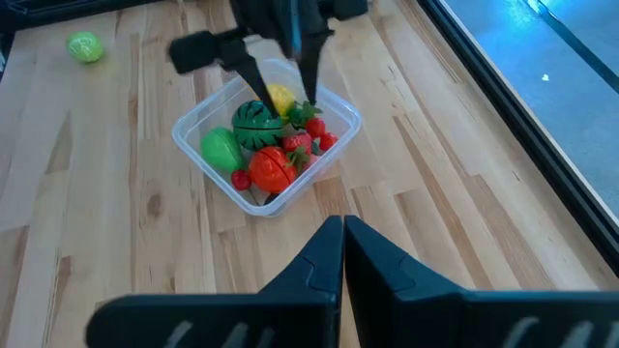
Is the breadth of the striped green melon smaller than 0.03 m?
no
